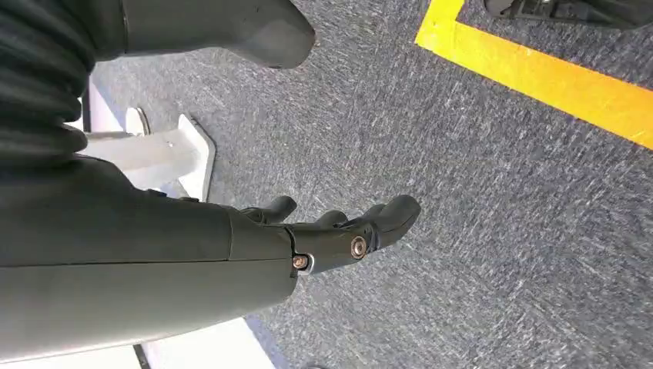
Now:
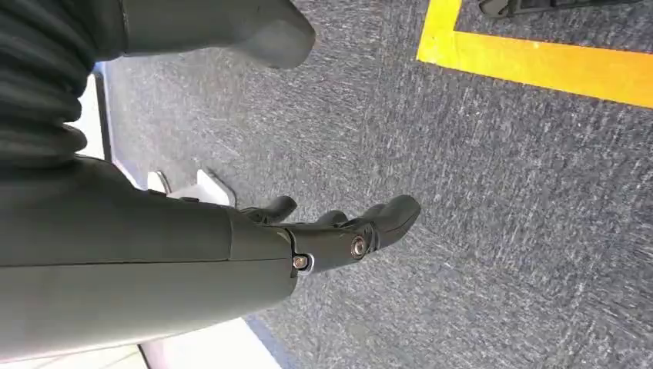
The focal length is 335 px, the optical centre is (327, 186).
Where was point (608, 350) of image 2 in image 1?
[531, 338]
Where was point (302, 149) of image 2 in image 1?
[288, 112]
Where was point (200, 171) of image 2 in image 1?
[183, 116]
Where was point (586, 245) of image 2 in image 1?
[533, 248]
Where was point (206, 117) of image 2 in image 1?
[195, 60]
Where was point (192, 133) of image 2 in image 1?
[178, 74]
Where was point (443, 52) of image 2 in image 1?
[441, 41]
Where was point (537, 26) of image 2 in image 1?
[534, 33]
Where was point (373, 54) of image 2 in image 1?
[373, 28]
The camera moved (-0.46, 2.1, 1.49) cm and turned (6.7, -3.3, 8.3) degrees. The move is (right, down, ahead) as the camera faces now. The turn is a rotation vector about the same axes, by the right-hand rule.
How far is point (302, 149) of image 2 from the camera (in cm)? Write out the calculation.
In image 1: (288, 112)
Lens distortion: small
Without the rotation = (288, 112) rotated by (-6.7, 3.3, -8.3) degrees = (301, 157)
Shift in y = 157 - 149 = 8 px, too small to triangulate
Depth ≈ 91.9 cm
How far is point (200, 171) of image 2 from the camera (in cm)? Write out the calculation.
In image 1: (183, 116)
Lens distortion: small
Without the rotation = (183, 116) rotated by (-6.7, 3.3, -8.3) degrees = (202, 176)
Shift in y = 176 - 171 = 5 px, too small to triangulate
Depth ≈ 140.5 cm
